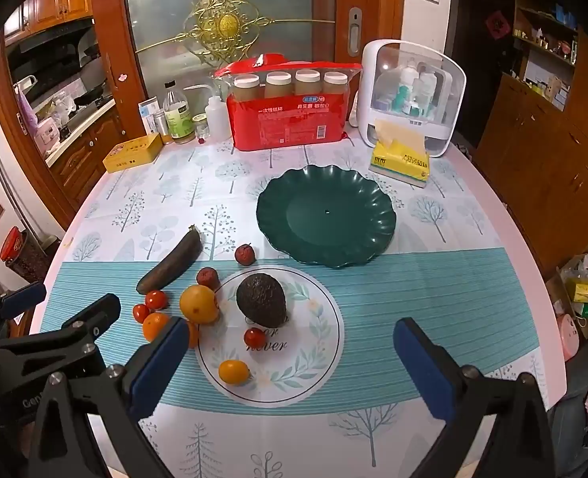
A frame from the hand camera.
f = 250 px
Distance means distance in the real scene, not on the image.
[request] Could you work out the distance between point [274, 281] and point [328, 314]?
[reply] 8.9 cm
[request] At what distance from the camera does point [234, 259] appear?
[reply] 37.2 cm
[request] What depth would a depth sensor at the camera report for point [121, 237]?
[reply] 40.5 cm
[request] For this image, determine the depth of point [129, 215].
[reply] 44.4 cm
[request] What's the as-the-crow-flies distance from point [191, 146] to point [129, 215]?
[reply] 27.6 cm
